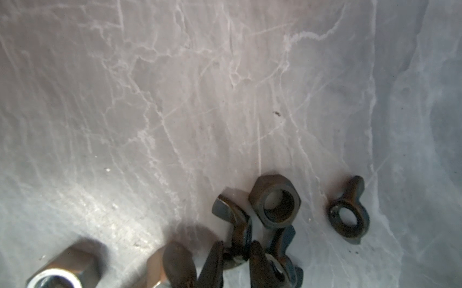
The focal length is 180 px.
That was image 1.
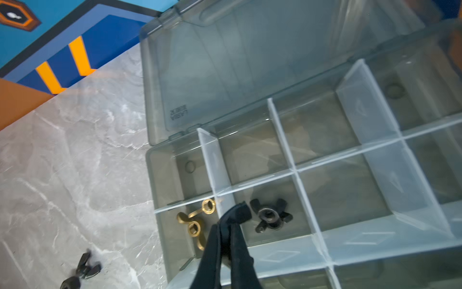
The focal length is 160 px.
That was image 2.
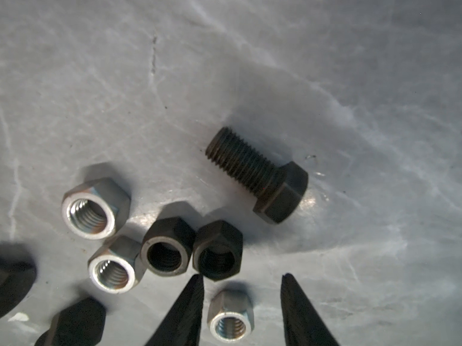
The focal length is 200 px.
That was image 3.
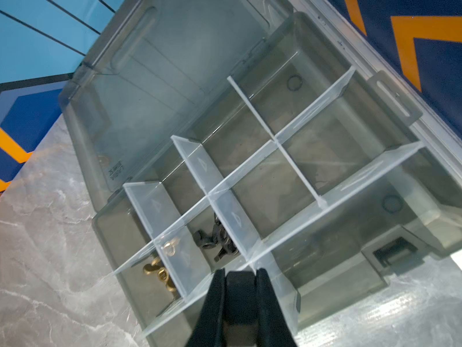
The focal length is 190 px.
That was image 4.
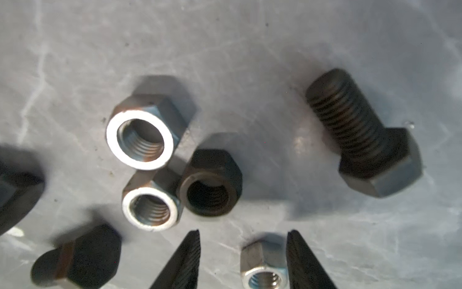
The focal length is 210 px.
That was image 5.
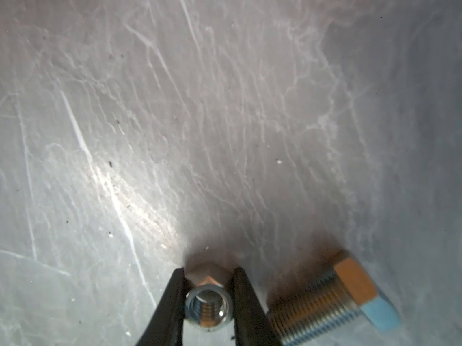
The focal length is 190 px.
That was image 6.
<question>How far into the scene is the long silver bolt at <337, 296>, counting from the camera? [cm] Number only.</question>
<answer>8.5</answer>
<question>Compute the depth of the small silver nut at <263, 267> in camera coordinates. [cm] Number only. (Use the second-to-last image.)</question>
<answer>10.6</answer>
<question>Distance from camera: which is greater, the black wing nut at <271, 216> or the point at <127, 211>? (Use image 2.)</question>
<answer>point at <127, 211></answer>
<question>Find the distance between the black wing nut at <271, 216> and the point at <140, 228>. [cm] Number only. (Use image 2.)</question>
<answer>18.8</answer>
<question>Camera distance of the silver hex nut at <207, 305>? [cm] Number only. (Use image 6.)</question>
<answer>9.2</answer>
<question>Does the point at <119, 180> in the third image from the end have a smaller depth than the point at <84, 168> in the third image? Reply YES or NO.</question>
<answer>NO.</answer>
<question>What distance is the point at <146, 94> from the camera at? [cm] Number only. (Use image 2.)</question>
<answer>25.4</answer>
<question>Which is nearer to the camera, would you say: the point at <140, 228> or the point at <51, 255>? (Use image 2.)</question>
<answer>point at <140, 228></answer>
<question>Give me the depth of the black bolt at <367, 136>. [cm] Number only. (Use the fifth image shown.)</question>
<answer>6.5</answer>
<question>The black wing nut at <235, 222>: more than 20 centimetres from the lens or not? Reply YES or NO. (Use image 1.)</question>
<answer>NO.</answer>
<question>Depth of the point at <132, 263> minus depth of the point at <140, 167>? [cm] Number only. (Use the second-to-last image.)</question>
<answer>4.8</answer>
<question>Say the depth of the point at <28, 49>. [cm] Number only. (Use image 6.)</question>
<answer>7.7</answer>
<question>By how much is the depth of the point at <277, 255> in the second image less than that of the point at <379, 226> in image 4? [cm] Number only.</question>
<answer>2.7</answer>
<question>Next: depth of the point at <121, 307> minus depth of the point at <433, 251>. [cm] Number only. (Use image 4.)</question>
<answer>16.8</answer>
